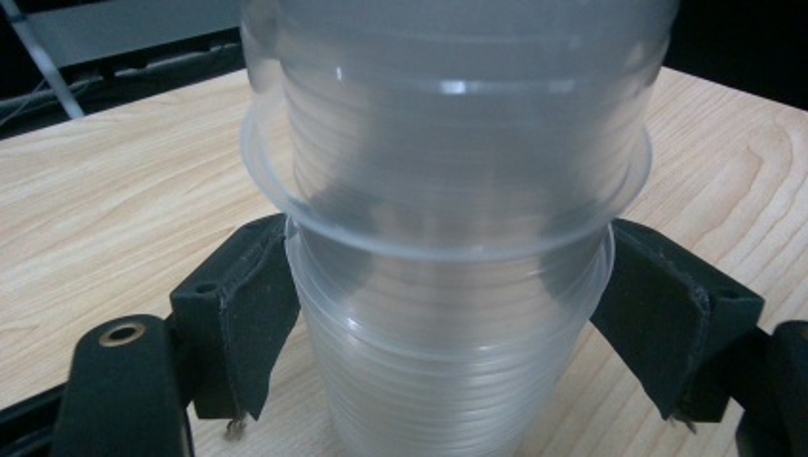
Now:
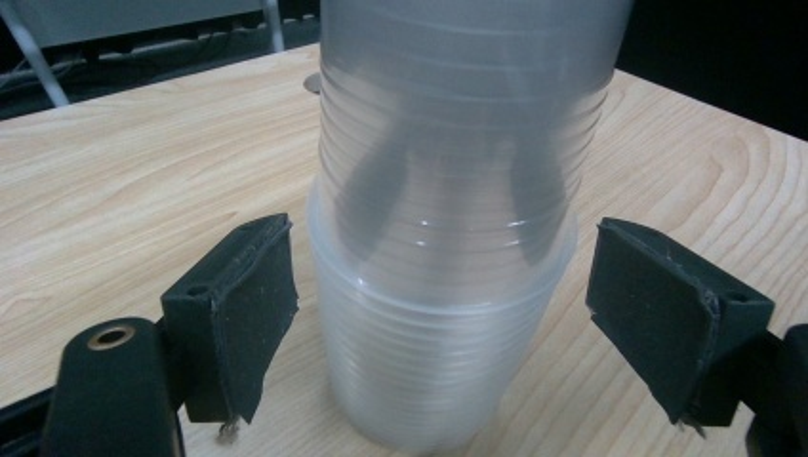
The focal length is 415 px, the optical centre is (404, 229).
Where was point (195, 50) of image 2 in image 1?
[207, 62]
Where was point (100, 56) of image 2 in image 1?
[115, 73]
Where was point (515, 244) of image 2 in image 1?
[534, 275]
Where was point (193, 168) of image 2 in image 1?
[191, 181]
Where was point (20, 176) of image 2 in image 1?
[14, 196]
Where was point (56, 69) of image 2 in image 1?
[74, 88]
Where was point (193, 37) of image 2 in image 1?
[205, 49]
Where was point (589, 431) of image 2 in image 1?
out of view
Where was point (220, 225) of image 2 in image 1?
[217, 242]
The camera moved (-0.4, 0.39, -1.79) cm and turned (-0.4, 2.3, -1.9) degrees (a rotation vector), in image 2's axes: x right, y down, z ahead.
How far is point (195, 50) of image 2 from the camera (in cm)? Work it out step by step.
Same point in image 1: (207, 62)
Lens distortion: small
Without the rotation = (207, 62) rotated by (0.4, -2.3, 1.9) degrees = (191, 48)
Shift in x = 191 - 195 = -4 px, too small to triangulate
Estimated depth ≈ 177.8 cm
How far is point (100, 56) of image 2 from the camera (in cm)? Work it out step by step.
Same point in image 1: (115, 73)
Lens distortion: small
Without the rotation = (115, 73) rotated by (0.4, -2.3, 1.9) degrees = (94, 55)
Shift in x = 94 - 100 = -6 px, too small to triangulate
Estimated depth ≈ 164.5 cm
